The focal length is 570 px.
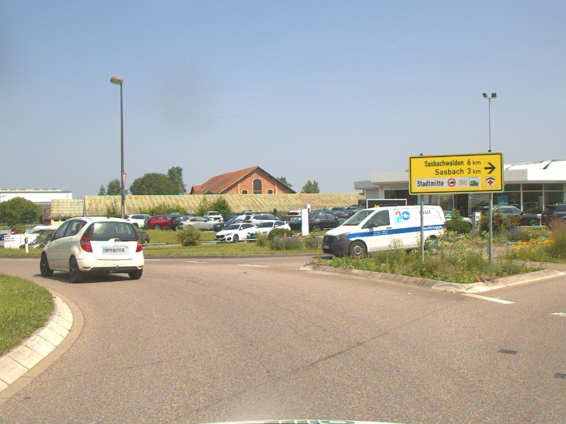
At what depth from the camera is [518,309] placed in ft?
31.2

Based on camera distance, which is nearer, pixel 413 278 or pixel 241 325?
pixel 241 325

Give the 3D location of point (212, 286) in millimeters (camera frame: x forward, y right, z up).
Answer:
(12778, -1569, -1597)

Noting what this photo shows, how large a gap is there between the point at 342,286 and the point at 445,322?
4.54 meters

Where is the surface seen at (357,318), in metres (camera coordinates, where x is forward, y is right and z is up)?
(8.66, 1.13, -1.54)

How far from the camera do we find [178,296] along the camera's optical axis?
10960 mm

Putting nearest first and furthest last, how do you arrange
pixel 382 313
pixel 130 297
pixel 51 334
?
pixel 51 334, pixel 382 313, pixel 130 297

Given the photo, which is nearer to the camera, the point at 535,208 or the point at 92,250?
the point at 92,250

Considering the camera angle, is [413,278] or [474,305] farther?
[413,278]

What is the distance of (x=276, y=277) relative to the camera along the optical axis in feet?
48.5

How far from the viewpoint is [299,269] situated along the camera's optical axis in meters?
17.2

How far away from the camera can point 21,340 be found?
246 inches

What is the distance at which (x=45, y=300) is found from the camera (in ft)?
29.7

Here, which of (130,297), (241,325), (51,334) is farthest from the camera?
(130,297)

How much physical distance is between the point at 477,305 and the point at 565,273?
6.28 m

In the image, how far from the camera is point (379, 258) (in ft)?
57.2

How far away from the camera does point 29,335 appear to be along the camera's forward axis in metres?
6.54

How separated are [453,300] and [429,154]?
5643 mm

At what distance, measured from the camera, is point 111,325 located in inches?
310

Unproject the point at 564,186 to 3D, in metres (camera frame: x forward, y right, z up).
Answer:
(70.13, 34.39, 2.93)

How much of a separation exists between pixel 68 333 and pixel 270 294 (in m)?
4.74

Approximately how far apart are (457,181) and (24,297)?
35.4 feet

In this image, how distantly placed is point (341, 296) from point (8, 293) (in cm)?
614
